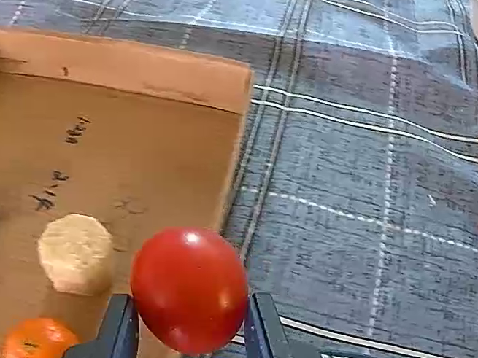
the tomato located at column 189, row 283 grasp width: 2.9 cm
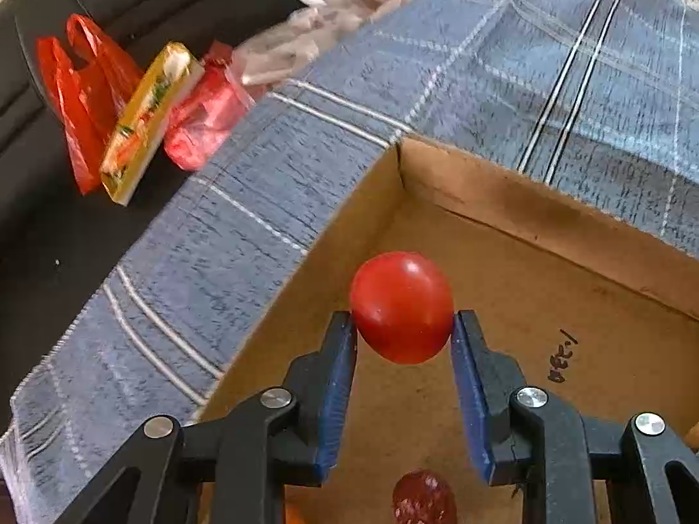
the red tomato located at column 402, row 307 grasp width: 2.9 cm
